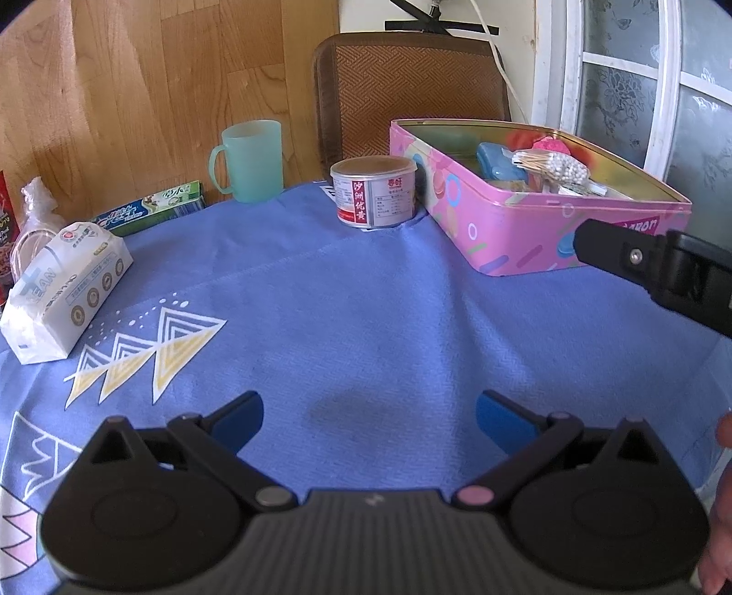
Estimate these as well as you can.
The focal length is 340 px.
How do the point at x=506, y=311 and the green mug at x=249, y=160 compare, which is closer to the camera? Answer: The point at x=506, y=311.
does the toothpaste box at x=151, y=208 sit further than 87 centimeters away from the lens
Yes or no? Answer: No.
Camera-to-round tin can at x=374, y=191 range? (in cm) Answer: 28.1 centimeters.
